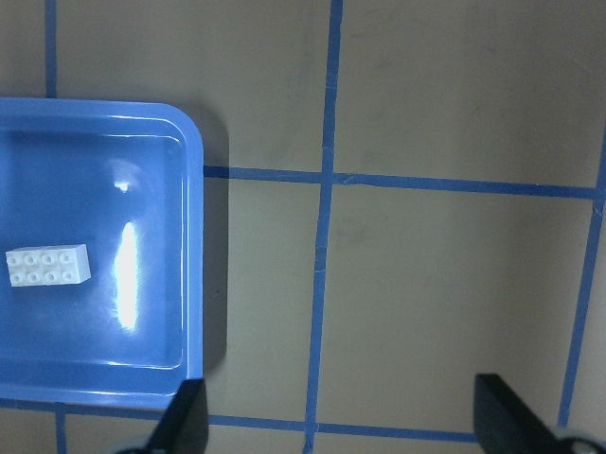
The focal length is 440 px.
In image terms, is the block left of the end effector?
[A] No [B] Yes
[B] Yes
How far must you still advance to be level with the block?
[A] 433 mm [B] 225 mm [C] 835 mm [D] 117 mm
[B] 225 mm
